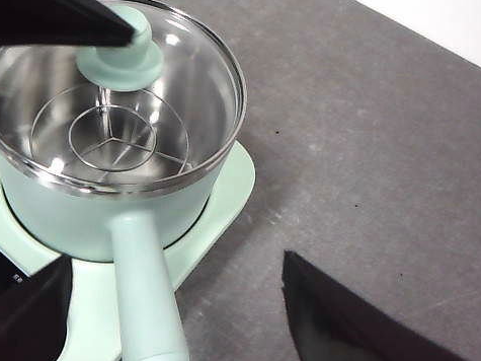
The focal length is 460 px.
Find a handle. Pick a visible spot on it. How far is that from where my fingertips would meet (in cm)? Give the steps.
Where the fingertips would meet: pixel (180, 268), depth ≈ 12.3 cm
Handle: pixel (154, 345), depth ≈ 21.0 cm
Forward = object depth − fingertip depth = 21.0 − 12.3 = 8.7 cm
Right of the fingertips ≈ -1.1 cm
Down from the fingertips ≈ 5.6 cm
Straight-line distance = √(forward² + right² + down²) = √(8.7² + (-1.1)² + 5.6²) = 10.4 cm
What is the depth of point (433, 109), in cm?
52.7
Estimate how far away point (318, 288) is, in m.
0.098
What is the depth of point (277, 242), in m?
0.392
